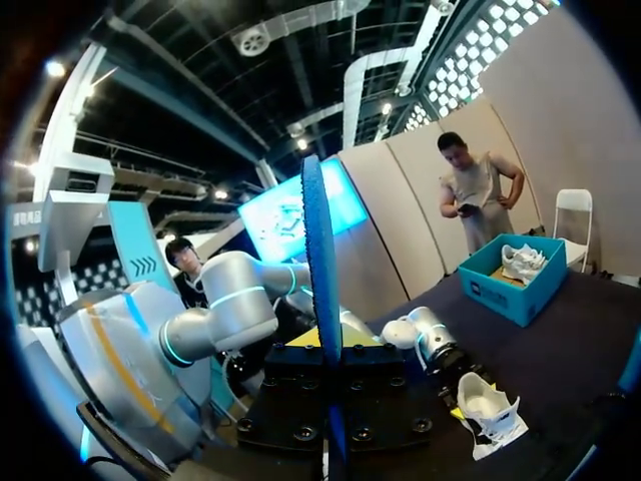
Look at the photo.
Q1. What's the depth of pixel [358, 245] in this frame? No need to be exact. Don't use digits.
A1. Two hundred four centimetres.

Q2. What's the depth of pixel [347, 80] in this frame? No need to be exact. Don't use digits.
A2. Three hundred thirty-three centimetres.

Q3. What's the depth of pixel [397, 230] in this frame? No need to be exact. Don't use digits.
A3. Two hundred eight centimetres.

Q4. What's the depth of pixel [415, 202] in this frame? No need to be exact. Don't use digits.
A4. Two hundred twenty-one centimetres.

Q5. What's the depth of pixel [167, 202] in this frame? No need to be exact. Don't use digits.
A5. Four hundred nine centimetres.

